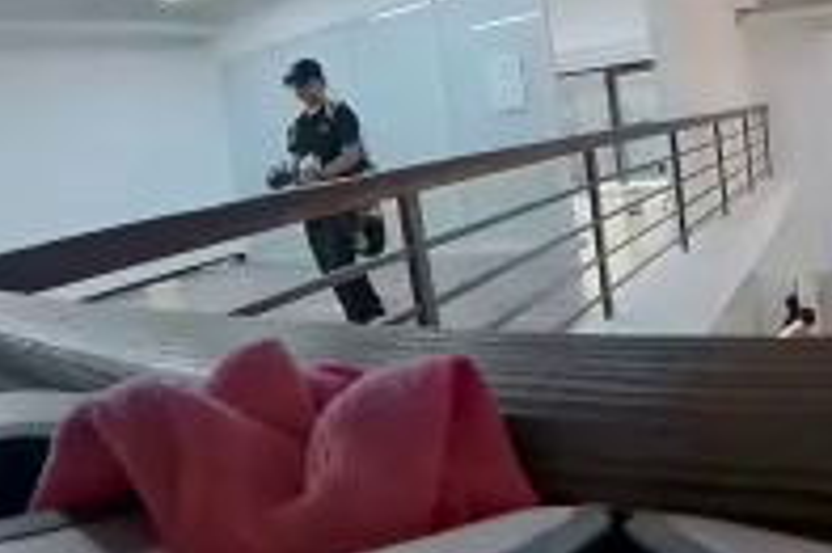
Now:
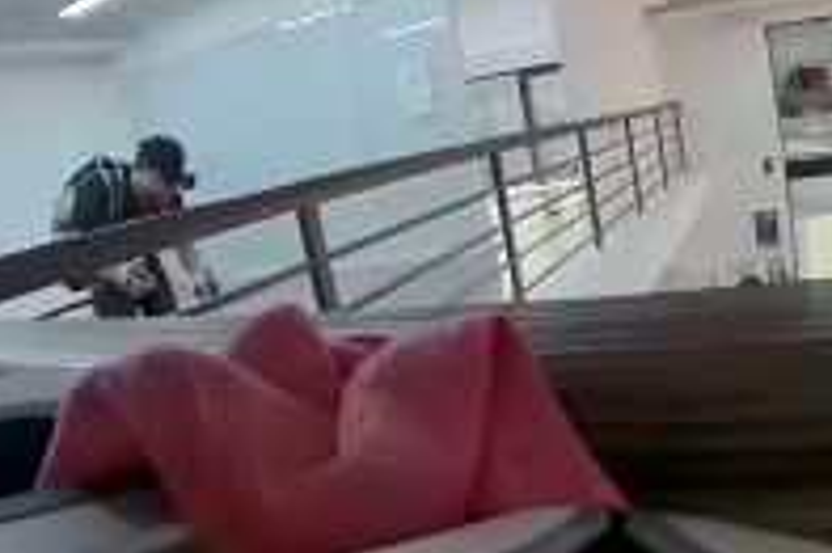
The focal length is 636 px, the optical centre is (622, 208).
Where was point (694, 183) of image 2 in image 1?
[779, 189]
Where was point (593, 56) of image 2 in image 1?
[685, 56]
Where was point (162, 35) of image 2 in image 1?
[259, 21]
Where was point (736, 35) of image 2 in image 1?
[828, 40]
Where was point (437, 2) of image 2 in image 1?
out of view
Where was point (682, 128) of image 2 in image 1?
[769, 132]
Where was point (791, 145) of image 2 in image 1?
out of view
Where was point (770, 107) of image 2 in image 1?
out of view
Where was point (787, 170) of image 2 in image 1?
out of view
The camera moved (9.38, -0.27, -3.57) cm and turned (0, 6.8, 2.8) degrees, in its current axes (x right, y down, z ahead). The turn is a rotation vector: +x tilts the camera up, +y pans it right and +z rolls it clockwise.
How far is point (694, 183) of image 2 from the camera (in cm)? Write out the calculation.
Same point in image 1: (779, 189)
Lens distortion: small
Without the rotation = (779, 189) rotated by (0, -6.8, -2.8) degrees = (700, 184)
Shift in x = 700 - 694 = 6 px, too small to triangulate
Estimated depth ≈ 719.9 cm
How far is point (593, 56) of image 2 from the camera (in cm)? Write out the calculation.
Same point in image 1: (685, 56)
Lens distortion: small
Without the rotation = (685, 56) rotated by (0, -6.8, -2.8) degrees = (602, 56)
Shift in x = 602 - 593 = 9 px, too small to triangulate
Estimated depth ≈ 526.2 cm
